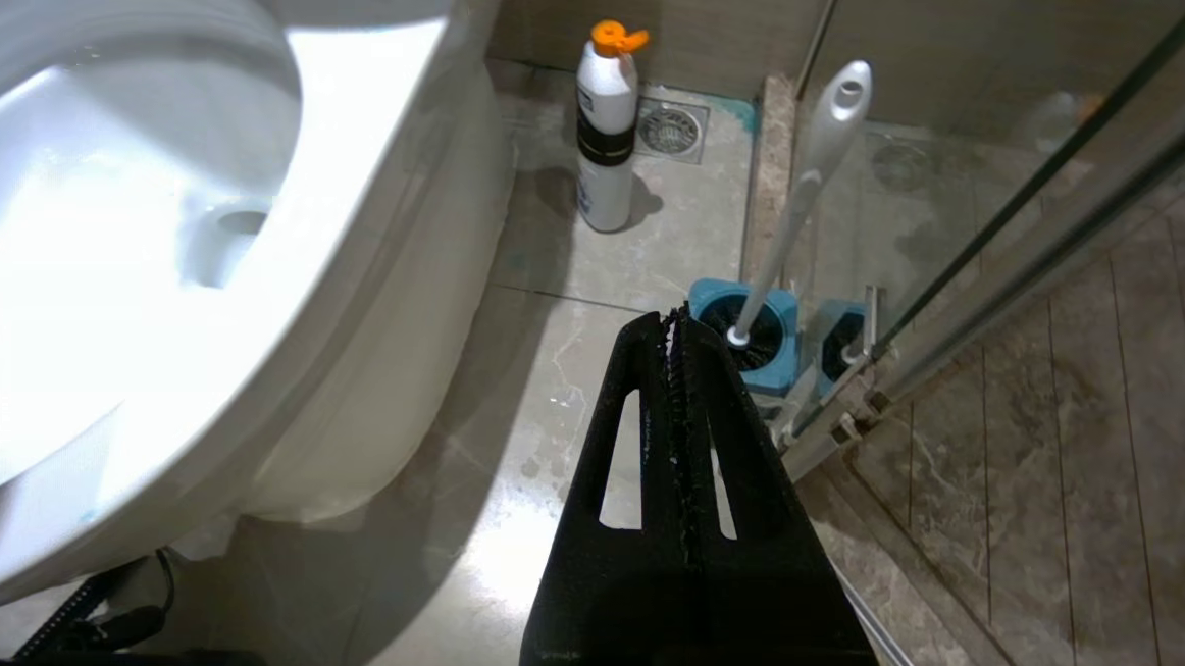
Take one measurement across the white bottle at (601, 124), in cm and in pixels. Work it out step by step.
Real span ≈ 6.0 cm
Edges: (577, 122), (634, 128)
Span in the image = sqrt((634 - 577)^2 + (128 - 122)^2) = 57 px
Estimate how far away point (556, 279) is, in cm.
81.5
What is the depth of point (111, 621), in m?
0.532
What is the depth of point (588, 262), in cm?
82.6
